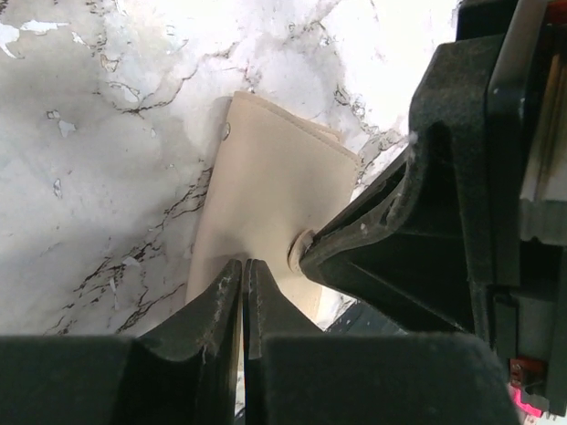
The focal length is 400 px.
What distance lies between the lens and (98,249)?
0.417 feet

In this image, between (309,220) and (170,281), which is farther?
(309,220)

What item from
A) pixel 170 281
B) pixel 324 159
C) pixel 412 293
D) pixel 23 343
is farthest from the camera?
pixel 324 159

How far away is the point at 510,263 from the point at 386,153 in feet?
0.558

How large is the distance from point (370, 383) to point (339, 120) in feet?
0.611

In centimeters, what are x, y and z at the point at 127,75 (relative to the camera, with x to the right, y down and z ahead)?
(-5.0, -4.4, 12.5)

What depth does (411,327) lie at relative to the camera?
5.64 inches

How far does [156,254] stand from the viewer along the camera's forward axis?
14.3cm

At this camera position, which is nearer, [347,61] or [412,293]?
[412,293]

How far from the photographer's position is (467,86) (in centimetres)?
6.4

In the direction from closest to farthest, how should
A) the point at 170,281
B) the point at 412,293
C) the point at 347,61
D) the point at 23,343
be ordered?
the point at 23,343 < the point at 412,293 < the point at 170,281 < the point at 347,61

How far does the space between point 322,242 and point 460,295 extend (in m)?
0.052

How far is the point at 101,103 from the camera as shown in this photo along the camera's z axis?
0.396ft

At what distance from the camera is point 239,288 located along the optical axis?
131 millimetres

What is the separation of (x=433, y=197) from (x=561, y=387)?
0.056 metres

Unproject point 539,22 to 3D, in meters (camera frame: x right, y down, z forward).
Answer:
(0.043, -0.032, 0.068)

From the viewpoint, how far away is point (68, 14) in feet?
0.362

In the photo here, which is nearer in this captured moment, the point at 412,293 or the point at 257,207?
the point at 412,293

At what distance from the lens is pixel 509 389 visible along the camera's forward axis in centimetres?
3.3

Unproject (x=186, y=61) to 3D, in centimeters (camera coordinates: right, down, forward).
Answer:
(-3.5, -5.4, 13.9)

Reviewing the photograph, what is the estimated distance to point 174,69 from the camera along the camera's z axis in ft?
0.449

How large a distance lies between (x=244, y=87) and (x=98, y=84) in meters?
0.059
